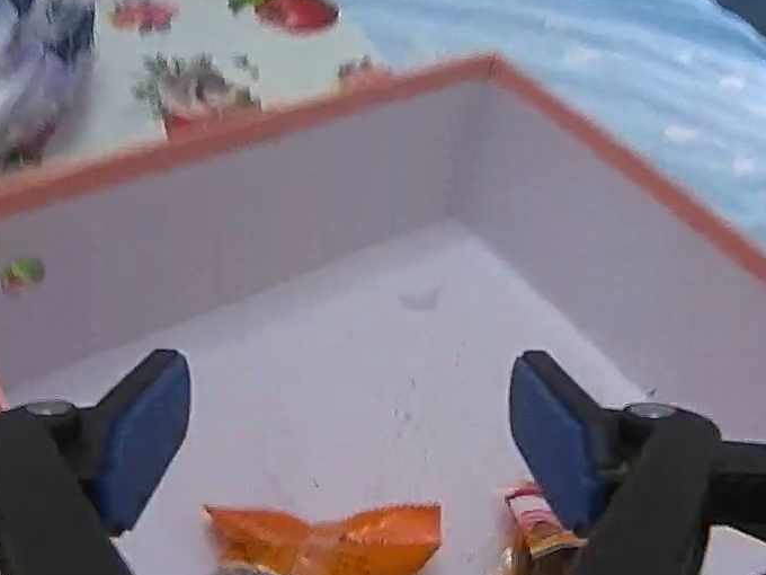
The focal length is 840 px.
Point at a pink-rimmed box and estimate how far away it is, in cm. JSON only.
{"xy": [349, 261], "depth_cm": 47.3}
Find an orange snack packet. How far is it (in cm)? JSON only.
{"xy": [362, 556], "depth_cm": 29.3}
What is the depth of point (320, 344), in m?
0.425
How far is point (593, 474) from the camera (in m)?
0.097
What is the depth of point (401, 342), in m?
0.436
